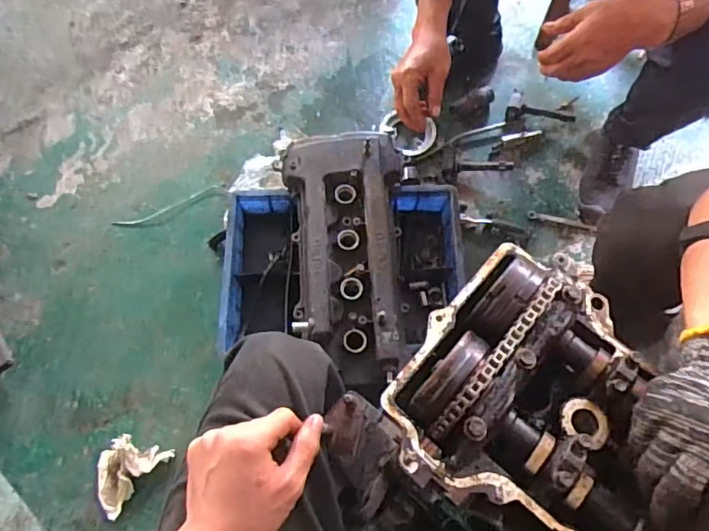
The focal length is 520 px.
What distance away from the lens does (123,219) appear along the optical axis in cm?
109.8

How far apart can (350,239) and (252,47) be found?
67.9cm

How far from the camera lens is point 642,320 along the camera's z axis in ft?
2.10

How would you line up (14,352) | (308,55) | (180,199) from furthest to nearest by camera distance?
(308,55) → (180,199) → (14,352)

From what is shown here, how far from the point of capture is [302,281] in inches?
35.42

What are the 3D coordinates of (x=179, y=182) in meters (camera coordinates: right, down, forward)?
(-0.381, -0.181, 1.130)

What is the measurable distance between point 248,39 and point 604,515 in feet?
4.08

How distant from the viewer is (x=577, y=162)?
1.11 meters

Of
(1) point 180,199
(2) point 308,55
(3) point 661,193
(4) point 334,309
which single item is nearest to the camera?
(3) point 661,193

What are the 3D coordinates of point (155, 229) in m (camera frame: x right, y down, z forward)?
(-0.406, -0.075, 1.063)

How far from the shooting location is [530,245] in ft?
3.42

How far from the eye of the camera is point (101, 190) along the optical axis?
1104 mm

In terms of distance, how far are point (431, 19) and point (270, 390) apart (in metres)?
0.57

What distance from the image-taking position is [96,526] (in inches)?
34.47

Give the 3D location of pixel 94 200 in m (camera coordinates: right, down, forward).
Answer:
(-0.549, -0.139, 1.095)

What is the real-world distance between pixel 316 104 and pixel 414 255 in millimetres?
439

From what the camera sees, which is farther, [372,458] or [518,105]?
[518,105]

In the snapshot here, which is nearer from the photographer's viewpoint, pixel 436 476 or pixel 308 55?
pixel 436 476

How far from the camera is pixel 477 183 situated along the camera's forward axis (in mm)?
1106

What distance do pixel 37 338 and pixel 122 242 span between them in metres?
0.23

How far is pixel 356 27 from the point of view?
1.28 metres

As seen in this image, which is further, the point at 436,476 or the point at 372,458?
the point at 372,458

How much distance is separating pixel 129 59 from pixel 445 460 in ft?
4.20
